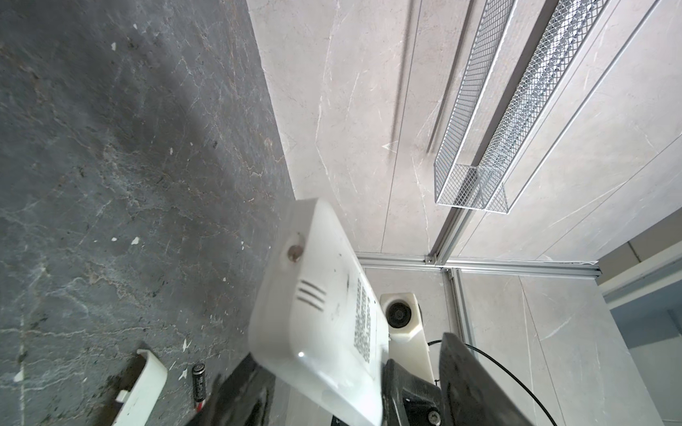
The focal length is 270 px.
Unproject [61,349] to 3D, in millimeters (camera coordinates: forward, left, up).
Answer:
(156, 145, -66)

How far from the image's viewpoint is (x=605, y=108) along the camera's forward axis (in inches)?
16.55

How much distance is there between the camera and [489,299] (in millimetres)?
829

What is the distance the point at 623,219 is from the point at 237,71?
0.920 metres

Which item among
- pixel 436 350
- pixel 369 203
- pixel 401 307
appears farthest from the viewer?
pixel 436 350

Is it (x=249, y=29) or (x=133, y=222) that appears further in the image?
(x=249, y=29)

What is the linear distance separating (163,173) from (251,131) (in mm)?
175

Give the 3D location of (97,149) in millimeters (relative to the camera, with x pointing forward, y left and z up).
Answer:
(164, 139, 35)

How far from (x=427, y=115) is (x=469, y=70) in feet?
0.355

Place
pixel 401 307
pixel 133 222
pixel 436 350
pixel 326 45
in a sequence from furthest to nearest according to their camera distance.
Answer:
1. pixel 436 350
2. pixel 326 45
3. pixel 401 307
4. pixel 133 222

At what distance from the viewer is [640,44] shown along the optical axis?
341 millimetres

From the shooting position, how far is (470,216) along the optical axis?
64.4 cm

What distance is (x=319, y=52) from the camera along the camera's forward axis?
403mm

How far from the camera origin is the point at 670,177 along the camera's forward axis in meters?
0.524

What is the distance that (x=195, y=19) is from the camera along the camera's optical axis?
0.793 ft

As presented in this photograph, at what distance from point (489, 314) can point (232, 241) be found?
0.790m

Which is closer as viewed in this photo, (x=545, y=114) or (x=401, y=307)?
(x=401, y=307)

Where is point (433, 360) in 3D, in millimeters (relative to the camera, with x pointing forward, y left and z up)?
(645, -223, -326)

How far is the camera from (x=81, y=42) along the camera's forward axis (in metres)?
0.151

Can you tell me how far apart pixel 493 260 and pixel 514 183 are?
377mm

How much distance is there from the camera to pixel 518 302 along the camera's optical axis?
82.0 cm

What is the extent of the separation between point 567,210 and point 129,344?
2.748ft

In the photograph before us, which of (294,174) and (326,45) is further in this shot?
(294,174)
